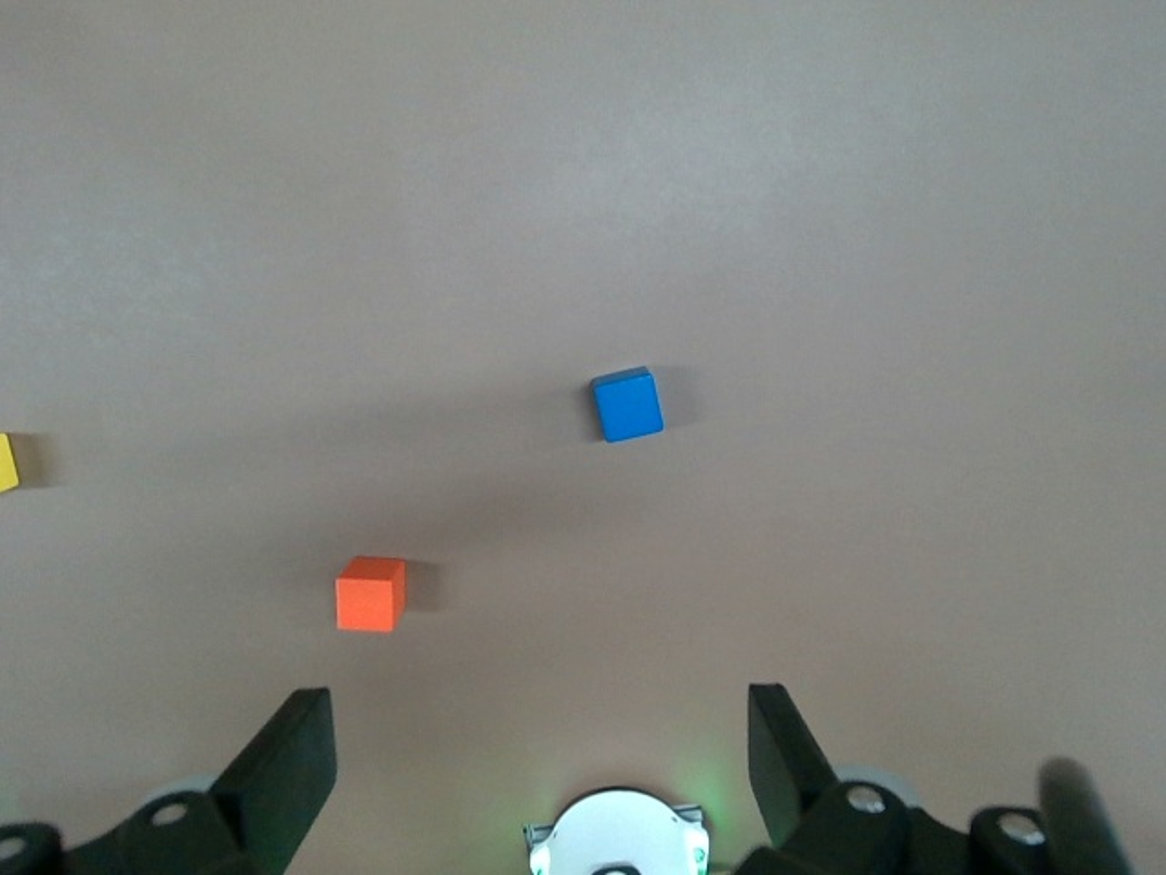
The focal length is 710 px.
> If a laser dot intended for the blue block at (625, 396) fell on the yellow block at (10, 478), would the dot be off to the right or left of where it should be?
left
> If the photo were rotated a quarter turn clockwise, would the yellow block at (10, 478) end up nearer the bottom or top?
top
